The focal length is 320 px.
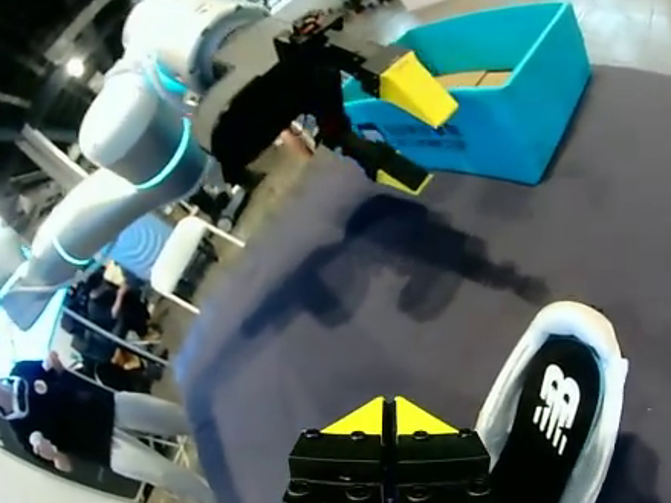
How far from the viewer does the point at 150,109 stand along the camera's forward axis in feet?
0.79

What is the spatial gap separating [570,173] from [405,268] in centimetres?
23.9

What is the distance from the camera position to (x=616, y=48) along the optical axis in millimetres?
340

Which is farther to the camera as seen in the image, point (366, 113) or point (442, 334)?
point (366, 113)

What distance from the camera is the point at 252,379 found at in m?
0.48

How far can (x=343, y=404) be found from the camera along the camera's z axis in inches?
13.40

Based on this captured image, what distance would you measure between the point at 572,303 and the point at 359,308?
28.5 cm

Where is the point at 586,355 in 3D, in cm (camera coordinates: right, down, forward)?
(14.4, 5.9, 13.8)

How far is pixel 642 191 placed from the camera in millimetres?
220

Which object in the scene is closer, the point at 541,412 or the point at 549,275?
the point at 541,412

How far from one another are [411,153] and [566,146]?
0.23m

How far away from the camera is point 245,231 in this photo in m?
3.00

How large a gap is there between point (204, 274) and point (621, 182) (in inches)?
137.89

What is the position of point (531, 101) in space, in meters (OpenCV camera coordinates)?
(0.198, -0.167, 0.270)

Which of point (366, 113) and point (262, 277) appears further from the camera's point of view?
point (262, 277)

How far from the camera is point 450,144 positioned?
1.244ft

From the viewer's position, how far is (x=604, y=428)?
0.11 meters

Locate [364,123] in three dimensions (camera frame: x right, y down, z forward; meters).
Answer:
(0.039, -0.201, 0.475)

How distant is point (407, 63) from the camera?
0.461ft

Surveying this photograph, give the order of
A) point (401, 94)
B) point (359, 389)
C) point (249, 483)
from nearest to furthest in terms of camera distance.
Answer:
point (401, 94) < point (359, 389) < point (249, 483)

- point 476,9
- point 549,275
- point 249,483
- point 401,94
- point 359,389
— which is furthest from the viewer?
point 476,9

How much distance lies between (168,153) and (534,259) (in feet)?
1.25

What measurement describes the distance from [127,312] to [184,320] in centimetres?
73.6
